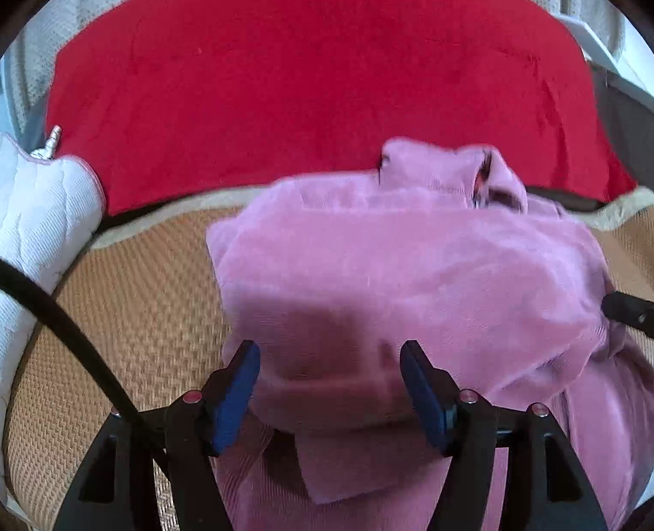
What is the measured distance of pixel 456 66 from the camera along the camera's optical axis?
10.77 inches

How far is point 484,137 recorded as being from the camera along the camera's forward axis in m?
0.321

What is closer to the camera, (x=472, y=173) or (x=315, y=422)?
(x=315, y=422)

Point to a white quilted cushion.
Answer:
[23,221]

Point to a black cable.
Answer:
(62,324)

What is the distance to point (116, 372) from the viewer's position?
0.486 ft

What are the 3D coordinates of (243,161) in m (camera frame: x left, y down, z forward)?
(0.114, -0.144, 0.328)

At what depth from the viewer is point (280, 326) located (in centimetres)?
14.4

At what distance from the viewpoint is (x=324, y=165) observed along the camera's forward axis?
0.339 m

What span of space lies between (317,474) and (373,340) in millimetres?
78

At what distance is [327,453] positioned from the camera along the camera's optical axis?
105 mm

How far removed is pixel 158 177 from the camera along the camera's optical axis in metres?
0.313

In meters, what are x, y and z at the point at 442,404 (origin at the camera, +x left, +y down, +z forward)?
(-0.037, 0.044, 0.069)

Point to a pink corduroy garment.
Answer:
(407, 273)

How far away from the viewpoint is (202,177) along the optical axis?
12.80 inches

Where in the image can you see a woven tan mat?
(135, 307)

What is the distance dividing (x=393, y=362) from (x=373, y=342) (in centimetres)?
1.6

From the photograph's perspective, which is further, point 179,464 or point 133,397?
point 133,397

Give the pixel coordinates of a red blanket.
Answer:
(311, 88)

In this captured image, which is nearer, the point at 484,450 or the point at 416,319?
the point at 484,450

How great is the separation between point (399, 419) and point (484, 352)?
6.0 cm

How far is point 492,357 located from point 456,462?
9.3 centimetres
